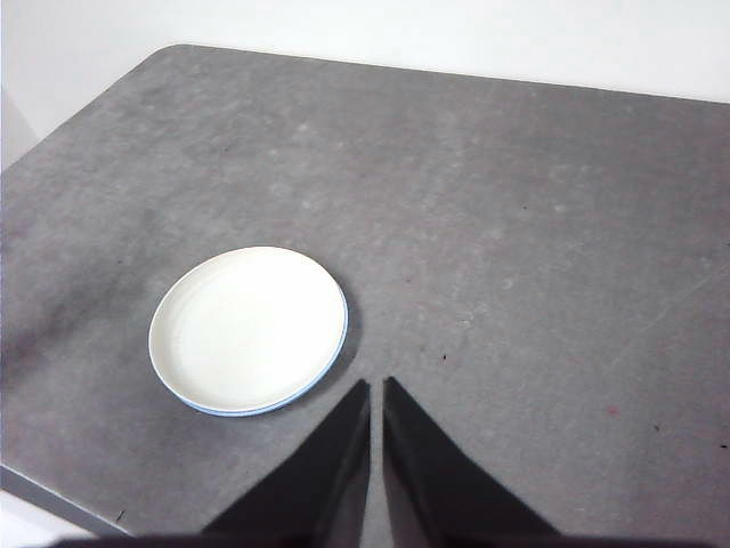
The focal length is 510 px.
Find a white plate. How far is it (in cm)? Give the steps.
Pixel: (248, 327)
Opposite edges: (180, 399), (316, 262)
Size in the image = √((316 − 180)² + (399 − 262)²) = 193 px
Real size ≈ 19.8 cm
Distance = focal length × real size ÷ size in the image = 510 × 19.8 ÷ 193 = 52.3 cm
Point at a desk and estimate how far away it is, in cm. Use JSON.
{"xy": [513, 228], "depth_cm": 62.2}
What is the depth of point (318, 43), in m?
0.925
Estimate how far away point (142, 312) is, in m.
0.602
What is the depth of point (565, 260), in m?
0.581
